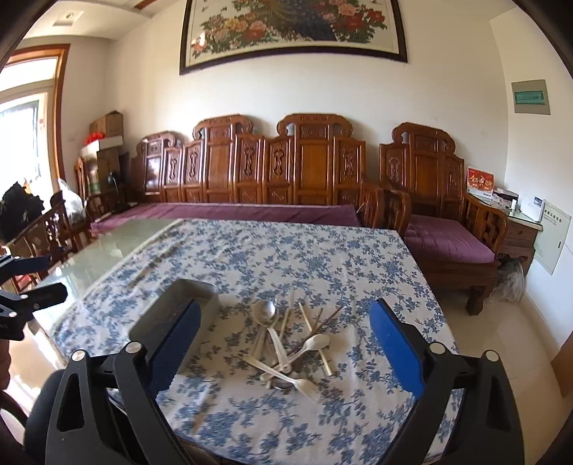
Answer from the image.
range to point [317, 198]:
1500 mm
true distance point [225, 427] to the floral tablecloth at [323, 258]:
527 mm
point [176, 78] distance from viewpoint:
1435 mm
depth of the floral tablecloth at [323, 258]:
661 mm
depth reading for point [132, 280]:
539 mm
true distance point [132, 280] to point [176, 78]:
1839 mm
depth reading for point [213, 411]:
240 mm
